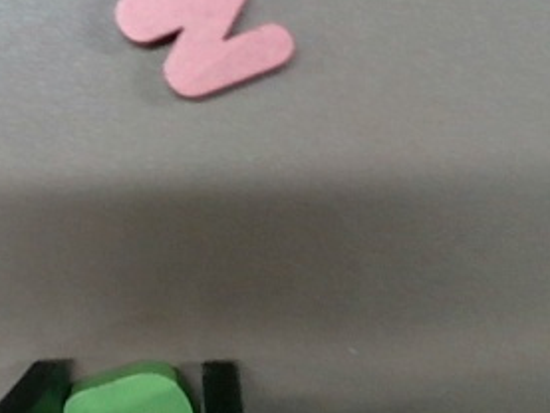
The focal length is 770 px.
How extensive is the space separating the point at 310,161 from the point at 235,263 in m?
0.025

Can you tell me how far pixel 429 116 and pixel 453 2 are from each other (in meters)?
0.023

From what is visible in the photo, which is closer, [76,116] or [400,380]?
[76,116]

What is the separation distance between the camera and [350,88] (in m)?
0.157

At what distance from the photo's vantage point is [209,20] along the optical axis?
0.143 meters

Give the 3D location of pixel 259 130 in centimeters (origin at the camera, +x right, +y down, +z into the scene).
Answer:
(-0.3, -1.5, 15.5)

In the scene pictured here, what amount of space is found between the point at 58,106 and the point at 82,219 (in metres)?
0.023

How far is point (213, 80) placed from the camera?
145 millimetres

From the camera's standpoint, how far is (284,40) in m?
0.146

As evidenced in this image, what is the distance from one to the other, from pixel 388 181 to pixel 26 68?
0.076 meters

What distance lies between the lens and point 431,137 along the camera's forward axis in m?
0.162

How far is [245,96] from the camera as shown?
0.501 ft

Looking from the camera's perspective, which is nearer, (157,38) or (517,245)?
(157,38)

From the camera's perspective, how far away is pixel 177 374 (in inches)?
6.20

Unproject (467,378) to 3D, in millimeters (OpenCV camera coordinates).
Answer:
(39, 35, 171)

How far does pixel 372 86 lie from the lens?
0.158m

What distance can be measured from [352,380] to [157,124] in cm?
6.6

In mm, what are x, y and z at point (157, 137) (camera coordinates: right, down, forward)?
(-23, -14, 151)

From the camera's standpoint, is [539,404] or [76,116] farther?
[539,404]

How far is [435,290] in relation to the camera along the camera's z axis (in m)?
0.167

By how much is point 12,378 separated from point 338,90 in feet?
0.286
